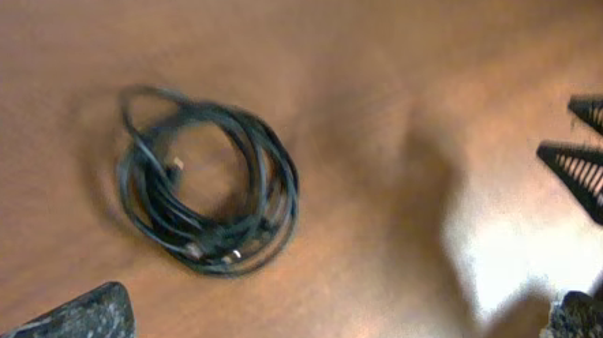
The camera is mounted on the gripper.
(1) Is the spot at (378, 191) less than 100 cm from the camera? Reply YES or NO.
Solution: YES.
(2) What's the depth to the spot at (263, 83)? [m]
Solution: ~0.450 m.
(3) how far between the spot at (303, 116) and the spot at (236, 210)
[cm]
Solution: ~11.8 cm.
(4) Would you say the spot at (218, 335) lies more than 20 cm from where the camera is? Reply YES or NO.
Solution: YES.
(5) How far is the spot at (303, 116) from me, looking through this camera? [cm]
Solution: ~45.1 cm.
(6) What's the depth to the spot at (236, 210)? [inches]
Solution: ~15.8 in.
